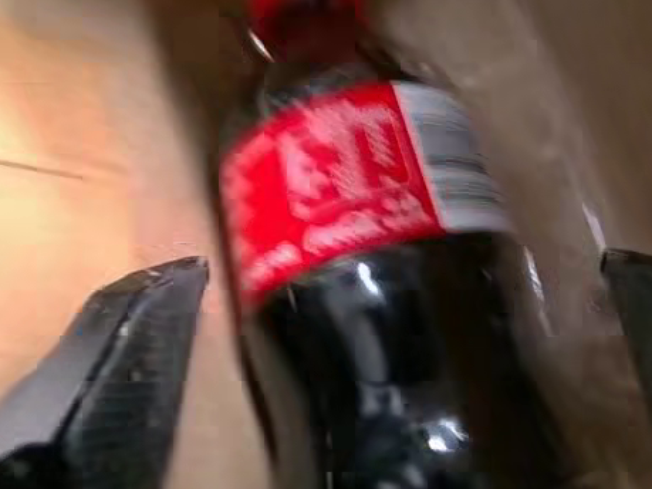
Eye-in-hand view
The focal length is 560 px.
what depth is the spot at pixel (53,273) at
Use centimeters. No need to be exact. approx. 10 centimeters
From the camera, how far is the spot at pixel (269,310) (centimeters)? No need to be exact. approx. 10 centimeters
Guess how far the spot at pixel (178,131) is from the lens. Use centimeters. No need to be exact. approx. 14 centimeters
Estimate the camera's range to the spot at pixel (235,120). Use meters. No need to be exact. approx. 0.12 meters
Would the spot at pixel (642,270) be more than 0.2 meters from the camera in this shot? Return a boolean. false
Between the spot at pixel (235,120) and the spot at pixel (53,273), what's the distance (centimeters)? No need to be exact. approx. 5 centimeters
